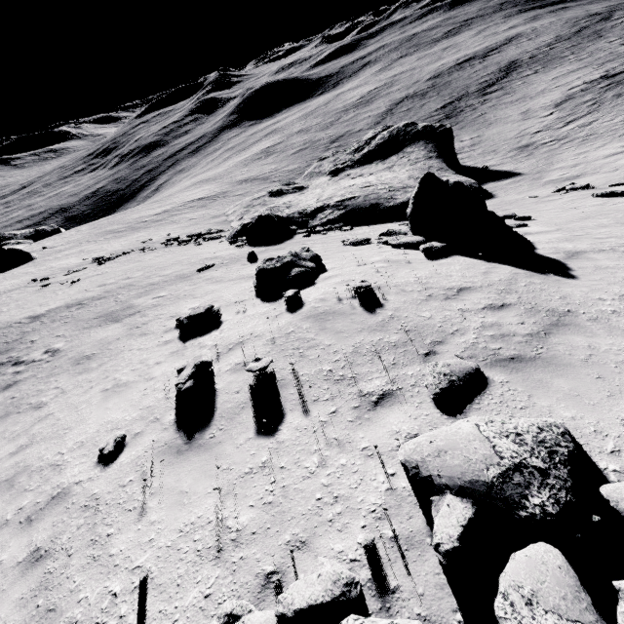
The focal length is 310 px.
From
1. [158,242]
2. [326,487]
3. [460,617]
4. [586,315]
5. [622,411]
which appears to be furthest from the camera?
[158,242]

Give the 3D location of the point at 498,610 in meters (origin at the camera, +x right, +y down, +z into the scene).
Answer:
(1.45, 2.32, 2.42)

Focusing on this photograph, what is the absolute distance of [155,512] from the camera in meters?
4.37

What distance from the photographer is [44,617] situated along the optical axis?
12.2 ft

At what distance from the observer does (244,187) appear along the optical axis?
50.1 meters

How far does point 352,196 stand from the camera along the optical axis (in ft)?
81.6

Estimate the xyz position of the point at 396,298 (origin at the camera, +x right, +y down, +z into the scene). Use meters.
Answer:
(2.13, -0.33, 7.88)

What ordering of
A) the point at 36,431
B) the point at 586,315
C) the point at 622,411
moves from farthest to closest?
the point at 36,431
the point at 586,315
the point at 622,411

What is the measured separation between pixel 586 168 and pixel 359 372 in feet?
91.9

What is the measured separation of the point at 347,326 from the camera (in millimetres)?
7203

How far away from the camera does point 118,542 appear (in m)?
4.09

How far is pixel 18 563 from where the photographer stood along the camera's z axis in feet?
15.1

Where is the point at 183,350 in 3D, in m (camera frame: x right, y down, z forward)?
(-3.63, 1.09, 8.83)

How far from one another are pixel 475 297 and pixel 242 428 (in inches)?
235

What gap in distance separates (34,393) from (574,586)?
13.3 meters

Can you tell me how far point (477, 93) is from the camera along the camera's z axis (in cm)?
5172

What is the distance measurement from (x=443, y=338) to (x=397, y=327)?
0.98m

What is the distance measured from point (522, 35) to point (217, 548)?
9892 centimetres

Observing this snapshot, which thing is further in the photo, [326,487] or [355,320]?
[355,320]

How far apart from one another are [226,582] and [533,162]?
36.6 m

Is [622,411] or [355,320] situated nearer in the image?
[622,411]

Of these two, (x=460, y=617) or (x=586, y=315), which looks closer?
(x=460, y=617)

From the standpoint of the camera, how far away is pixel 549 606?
2.36m
